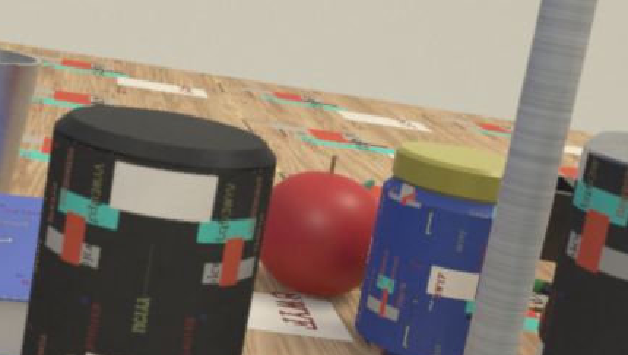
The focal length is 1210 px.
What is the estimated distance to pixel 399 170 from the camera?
1.854 feet

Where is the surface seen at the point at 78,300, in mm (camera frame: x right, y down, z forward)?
(-65, 34, 332)

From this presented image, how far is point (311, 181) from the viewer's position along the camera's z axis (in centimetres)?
63.1

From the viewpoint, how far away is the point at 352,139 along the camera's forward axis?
121.5 centimetres

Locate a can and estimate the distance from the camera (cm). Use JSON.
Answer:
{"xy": [136, 311], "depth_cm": 32.9}

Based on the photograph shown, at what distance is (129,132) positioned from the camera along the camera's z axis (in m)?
0.332

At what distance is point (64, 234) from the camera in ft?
1.093

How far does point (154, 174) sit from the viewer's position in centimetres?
32.2

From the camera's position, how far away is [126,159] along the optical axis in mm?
322

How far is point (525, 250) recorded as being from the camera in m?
0.463
